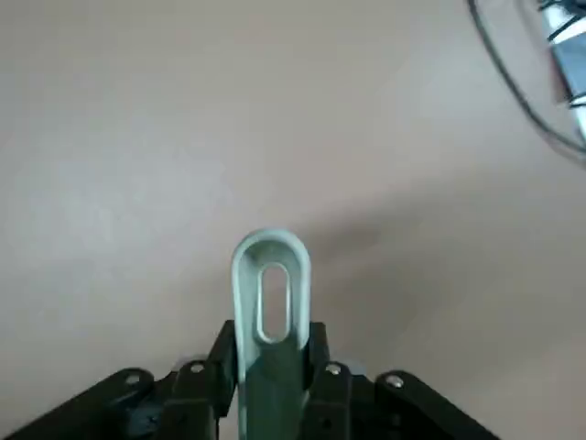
**Please report the distance between the lens and the point at (352, 336). A rough figure will do. Tell me briefly.**
About 39 centimetres.

**Please report the distance between the lens and the point at (543, 265). A rough figure will do. Tell me briefly.**
About 41 centimetres.

**Please report the distance between the lens and the point at (514, 179). A rough figure will do. Tell me briefly.**
About 40 centimetres.

**Please report the distance between the lens and the point at (132, 387). A rough figure will do. Tell me briefly.**
About 10 centimetres.

**Please report the distance between the lens and the point at (468, 178). A rough figure will do. Tell me briefly.**
About 40 centimetres.

